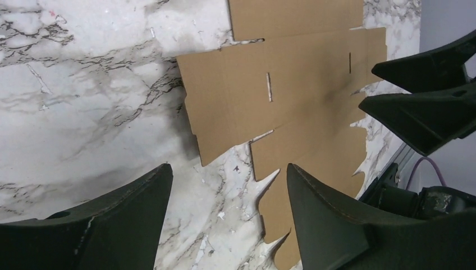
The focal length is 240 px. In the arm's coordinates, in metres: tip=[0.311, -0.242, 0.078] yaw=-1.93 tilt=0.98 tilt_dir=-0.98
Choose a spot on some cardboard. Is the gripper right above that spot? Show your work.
Cardboard: at (314, 58)
Where the gripper would land: (179, 153)
Error right in the image ≈ 0.179 m
Error up in the image ≈ 0.096 m
Image right, in the arm's axes = (cos(yaw), sin(yaw)) = (cos(-1.93), sin(-1.93)) = (-0.352, -0.936)
Image up, in the arm's axes = (-sin(yaw), cos(yaw)) = (0.936, -0.352)
Move = error right × image right + error up × image up = 0.179 × (-0.352, -0.936) + 0.096 × (0.936, -0.352) = (0.027, -0.201) m
New position = tip + move = (0.311, -0.242) + (0.027, -0.201) = (0.338, -0.443) m
Length of the move = √(0.027² + (-0.201)²) = 0.203 m
Lined up (within 0.02 m)? 0.203 ≥ 0.02, so no
